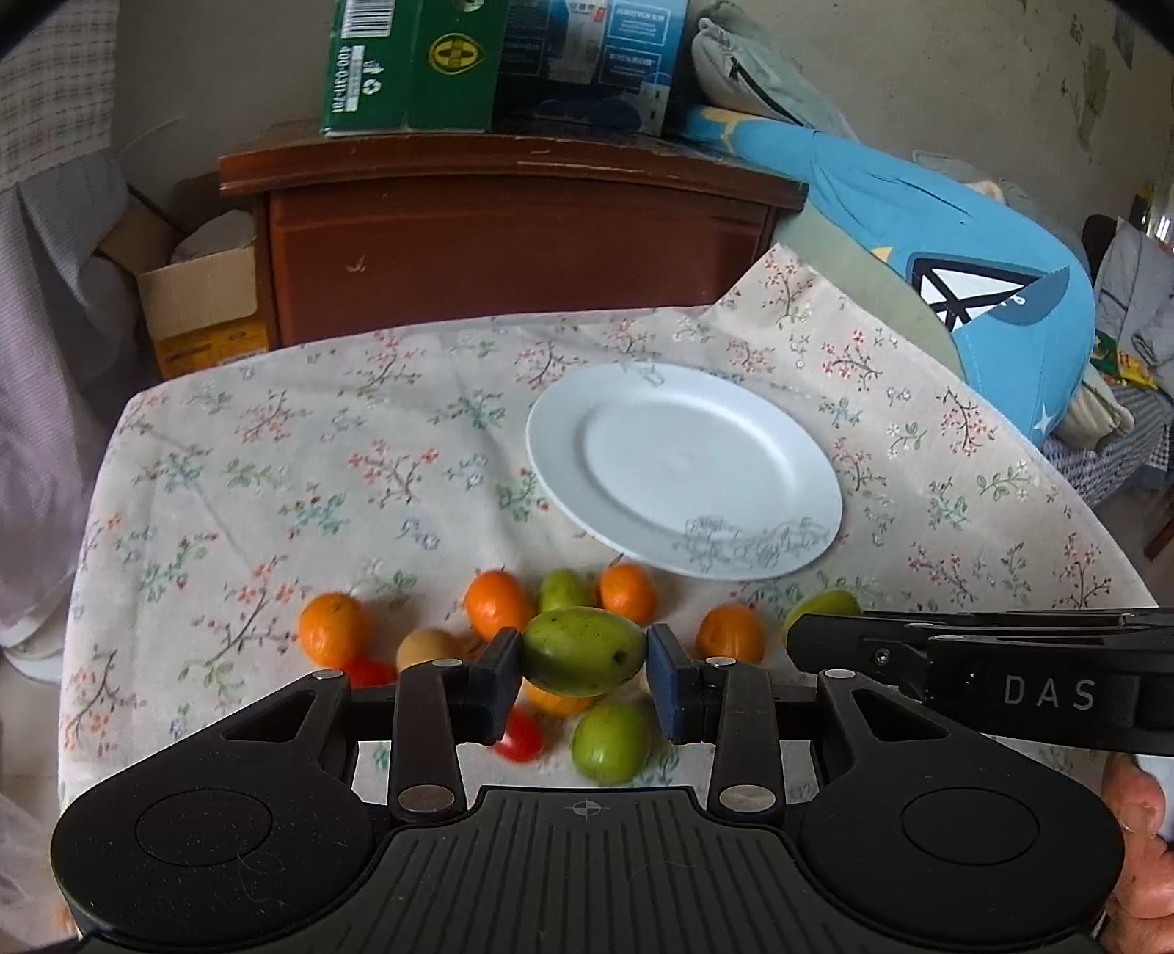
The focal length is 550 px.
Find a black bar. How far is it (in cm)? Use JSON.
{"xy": [976, 678], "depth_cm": 8.7}
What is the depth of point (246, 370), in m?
0.338
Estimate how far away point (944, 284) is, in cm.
33.2
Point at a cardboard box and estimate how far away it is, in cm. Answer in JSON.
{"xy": [201, 309], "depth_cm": 39.3}
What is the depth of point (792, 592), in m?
0.281
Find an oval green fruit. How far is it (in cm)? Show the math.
Position in the image: (585, 650)
Edges: (584, 607), (584, 698)
Size in pixels = 698 - 607 = 91 px
Real size ≈ 2.5 cm
Distance from the camera = focal length × real size / size in pixels = 550 × 2.5 / 91 = 15.1 cm
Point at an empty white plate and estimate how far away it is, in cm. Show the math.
Position in the image: (682, 470)
Edges: (528, 419), (842, 523)
Size in pixels = √((842 - 528)² + (523 - 419)²) = 331 px
Real size ≈ 20.2 cm
Distance from the camera = focal length × real size / size in pixels = 550 × 20.2 / 331 = 33.6 cm
